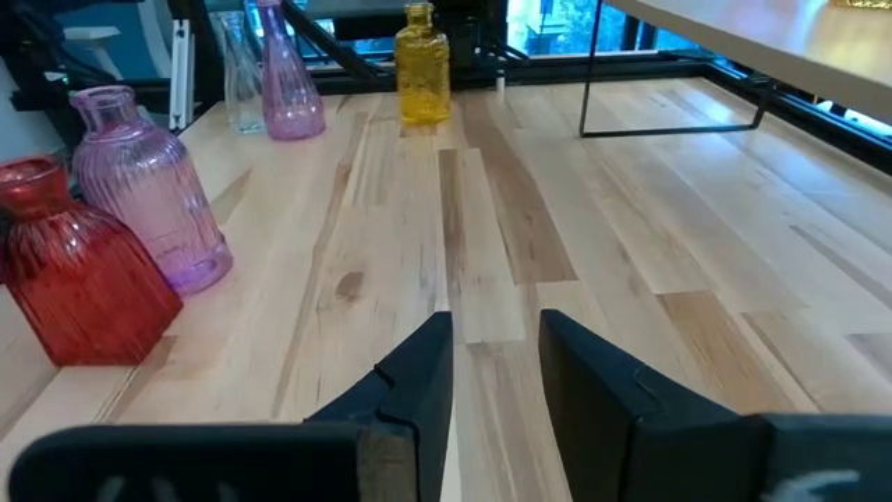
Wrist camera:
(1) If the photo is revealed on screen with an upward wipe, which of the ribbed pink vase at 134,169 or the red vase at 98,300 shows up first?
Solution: The red vase.
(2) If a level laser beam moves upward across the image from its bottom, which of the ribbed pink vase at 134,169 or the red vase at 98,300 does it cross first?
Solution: The red vase.
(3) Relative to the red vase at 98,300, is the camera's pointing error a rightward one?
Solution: Yes.
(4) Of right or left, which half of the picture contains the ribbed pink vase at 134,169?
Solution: Left.
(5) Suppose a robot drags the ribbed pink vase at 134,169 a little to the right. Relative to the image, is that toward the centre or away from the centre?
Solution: Toward the centre.
